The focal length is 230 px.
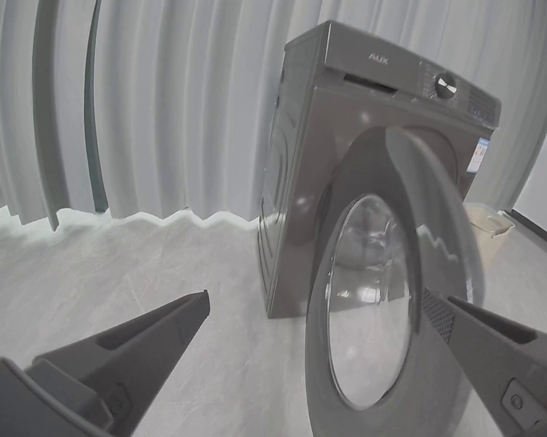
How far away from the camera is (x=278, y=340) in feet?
2.305

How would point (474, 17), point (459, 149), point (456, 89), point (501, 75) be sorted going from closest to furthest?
point (456, 89) < point (459, 149) < point (474, 17) < point (501, 75)

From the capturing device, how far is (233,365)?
0.618m

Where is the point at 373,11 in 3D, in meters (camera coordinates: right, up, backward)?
(0.375, 0.824, -0.614)

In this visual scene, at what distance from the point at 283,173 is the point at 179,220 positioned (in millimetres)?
783

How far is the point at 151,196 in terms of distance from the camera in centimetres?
99.6

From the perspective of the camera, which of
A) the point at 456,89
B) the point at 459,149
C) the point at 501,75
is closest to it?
the point at 456,89

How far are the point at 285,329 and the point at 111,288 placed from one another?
62.5 centimetres

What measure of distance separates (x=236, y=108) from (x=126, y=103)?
452mm

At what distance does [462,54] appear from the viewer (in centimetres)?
73.8

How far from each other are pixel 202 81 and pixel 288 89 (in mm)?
434

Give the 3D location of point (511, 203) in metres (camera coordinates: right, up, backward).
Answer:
(2.515, 0.049, -1.629)

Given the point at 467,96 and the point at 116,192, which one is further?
the point at 116,192

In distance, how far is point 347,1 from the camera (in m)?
0.632

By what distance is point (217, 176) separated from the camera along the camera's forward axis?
3.379ft

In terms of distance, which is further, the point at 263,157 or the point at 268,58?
the point at 263,157

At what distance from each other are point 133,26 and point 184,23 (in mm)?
191

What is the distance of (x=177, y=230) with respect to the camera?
1.064 meters

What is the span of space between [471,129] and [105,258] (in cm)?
133.7

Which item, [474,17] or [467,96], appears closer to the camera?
[467,96]

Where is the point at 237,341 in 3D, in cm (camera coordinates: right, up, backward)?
(-11.9, -38.4, -68.2)

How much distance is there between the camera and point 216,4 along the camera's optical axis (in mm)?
580

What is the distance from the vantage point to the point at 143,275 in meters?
0.826
